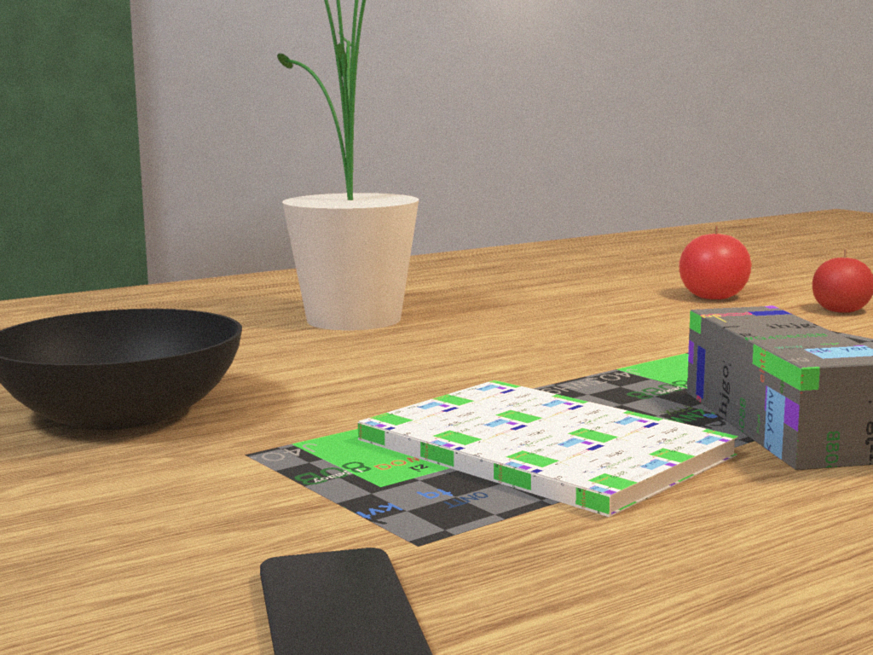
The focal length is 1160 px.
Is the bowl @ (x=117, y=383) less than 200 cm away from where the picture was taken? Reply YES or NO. YES.
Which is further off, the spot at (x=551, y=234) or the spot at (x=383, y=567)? spot at (x=551, y=234)
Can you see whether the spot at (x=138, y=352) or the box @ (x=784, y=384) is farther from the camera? spot at (x=138, y=352)
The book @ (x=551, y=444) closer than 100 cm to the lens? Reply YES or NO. YES.
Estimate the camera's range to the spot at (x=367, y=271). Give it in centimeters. 119.5
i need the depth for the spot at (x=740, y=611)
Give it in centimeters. 58.2
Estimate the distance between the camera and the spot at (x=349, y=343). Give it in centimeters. 115.9
